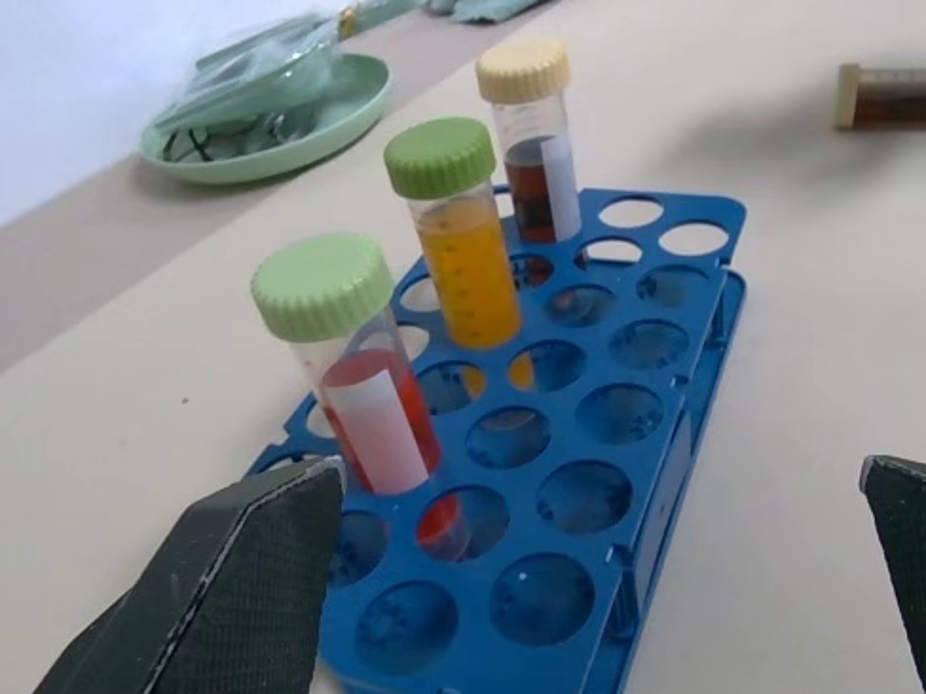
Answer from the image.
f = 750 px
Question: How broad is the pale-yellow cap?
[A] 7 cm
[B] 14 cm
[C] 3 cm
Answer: [C] 3 cm

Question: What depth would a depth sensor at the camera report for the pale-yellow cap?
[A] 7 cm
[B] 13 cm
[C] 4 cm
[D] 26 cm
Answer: [D] 26 cm

